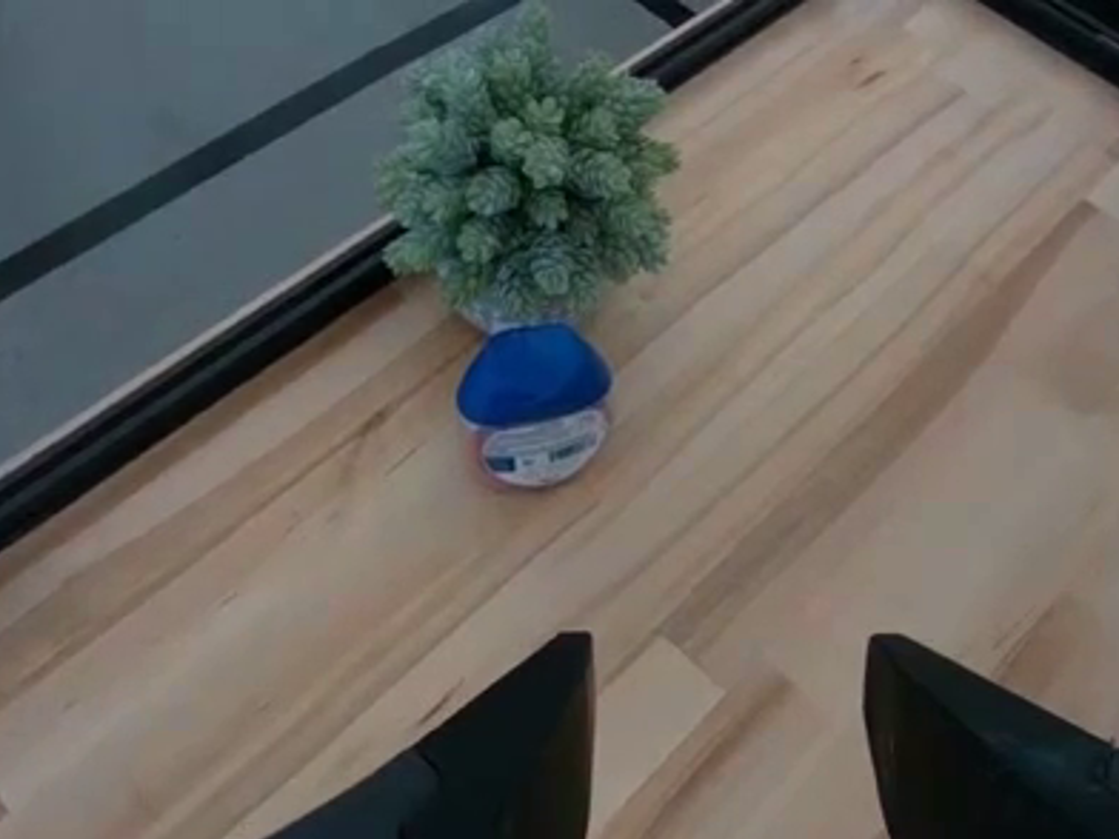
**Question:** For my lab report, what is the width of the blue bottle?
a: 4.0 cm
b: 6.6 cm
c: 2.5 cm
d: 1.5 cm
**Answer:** b

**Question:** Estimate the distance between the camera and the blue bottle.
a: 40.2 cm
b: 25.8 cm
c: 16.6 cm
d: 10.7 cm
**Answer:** a

